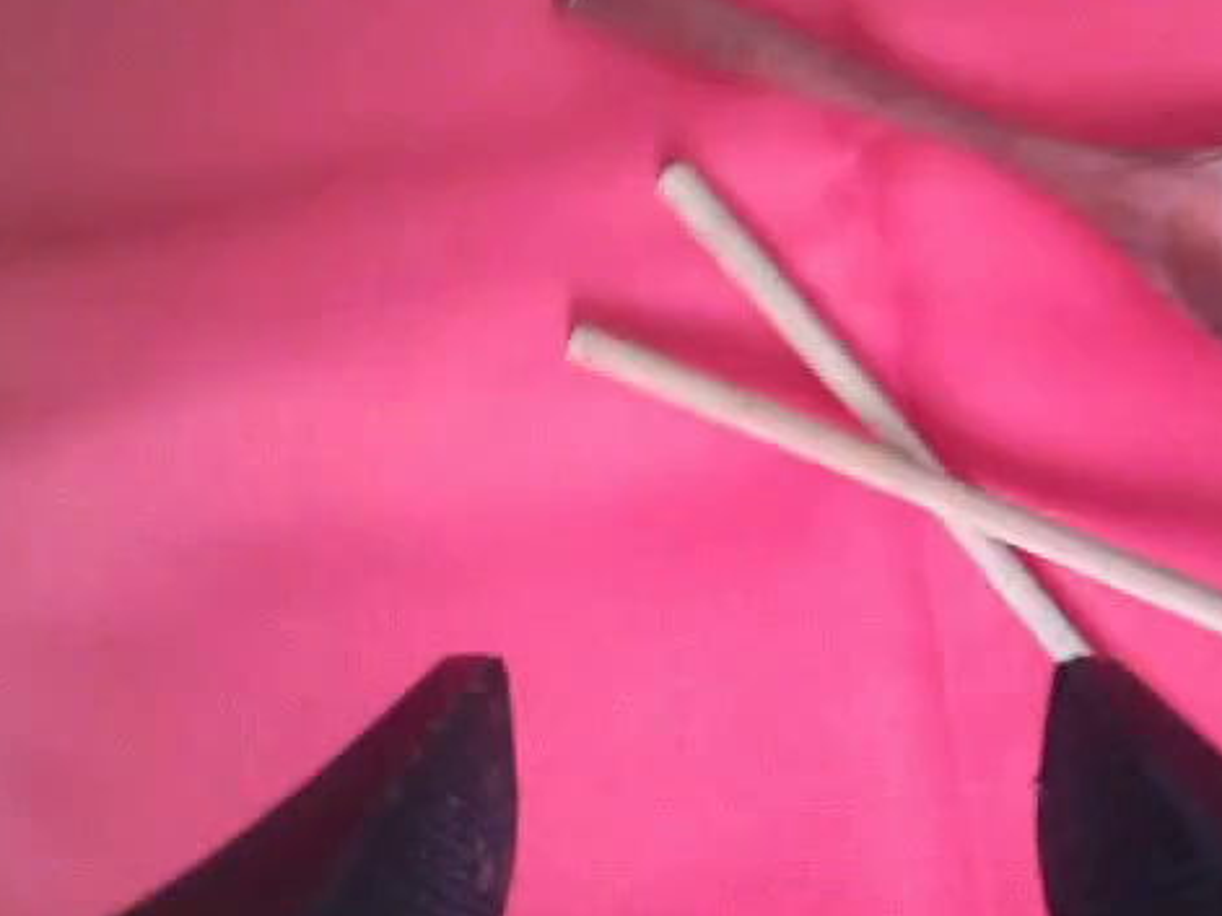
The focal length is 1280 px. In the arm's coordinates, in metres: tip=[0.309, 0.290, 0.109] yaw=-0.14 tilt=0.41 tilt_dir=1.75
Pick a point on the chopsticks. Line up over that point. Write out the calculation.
Chopsticks: pixel (945, 499)
Where the gripper would land: (856, 595)
Error right in the picture ≈ 0.017 m
Error up in the picture ≈ 0.018 m
Picture right, in the arm's axes = (cos(yaw), sin(yaw)) = (cos(-0.14), sin(-0.14)) = (0.990, -0.140)
Picture up, in the arm's axes = (-sin(yaw), cos(yaw)) = (0.140, 0.990)
Move = error right × picture right + error up × picture up = 0.017 × (0.990, -0.140) + 0.018 × (0.140, 0.990) = (0.019, 0.015) m
Goal = tip + move = (0.309, 0.290) + (0.019, 0.015) = (0.328, 0.305) m
Distance to move = √(0.019² + 0.015²) = 0.024 m
Lined up before the move (within 0.02 m)? 0.024 ≥ 0.02, so no
